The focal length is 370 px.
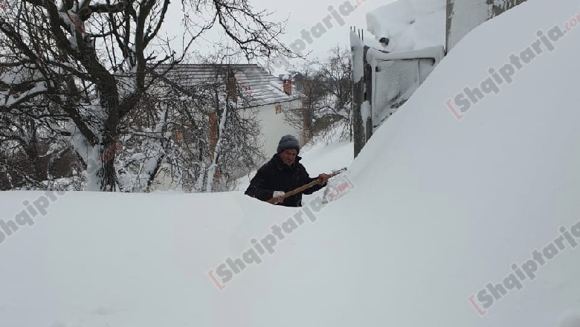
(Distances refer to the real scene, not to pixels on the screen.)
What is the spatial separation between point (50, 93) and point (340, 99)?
25.9 metres

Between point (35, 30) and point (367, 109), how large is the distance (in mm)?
4466

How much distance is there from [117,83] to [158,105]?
4.09ft

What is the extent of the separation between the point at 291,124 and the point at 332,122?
3.50 meters

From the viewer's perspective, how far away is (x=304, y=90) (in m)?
33.9

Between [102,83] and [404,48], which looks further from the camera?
[404,48]

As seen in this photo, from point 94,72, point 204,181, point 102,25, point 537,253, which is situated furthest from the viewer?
point 204,181

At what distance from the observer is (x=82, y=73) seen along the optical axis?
5000 millimetres

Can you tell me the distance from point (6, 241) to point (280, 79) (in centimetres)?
3003

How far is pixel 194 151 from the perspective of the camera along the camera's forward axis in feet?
37.3

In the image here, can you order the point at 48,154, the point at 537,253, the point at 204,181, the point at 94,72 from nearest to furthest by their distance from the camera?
1. the point at 537,253
2. the point at 94,72
3. the point at 48,154
4. the point at 204,181

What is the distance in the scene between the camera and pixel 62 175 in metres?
12.4

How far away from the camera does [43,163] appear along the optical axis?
31.8ft

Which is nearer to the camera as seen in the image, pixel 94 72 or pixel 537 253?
pixel 537 253

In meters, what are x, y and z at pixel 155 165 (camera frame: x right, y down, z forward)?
(-2.97, 0.04, 8.20)

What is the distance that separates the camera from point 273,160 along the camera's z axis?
379 cm

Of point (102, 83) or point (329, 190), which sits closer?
point (329, 190)

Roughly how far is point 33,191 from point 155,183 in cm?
757

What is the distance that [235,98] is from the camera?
12.1 m

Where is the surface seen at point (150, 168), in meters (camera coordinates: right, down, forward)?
(-3.09, 0.11, 8.21)

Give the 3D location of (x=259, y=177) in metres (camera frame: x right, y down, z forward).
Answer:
(-0.31, 0.14, 3.71)

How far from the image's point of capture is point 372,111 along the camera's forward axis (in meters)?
4.59

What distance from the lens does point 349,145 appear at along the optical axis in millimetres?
22672
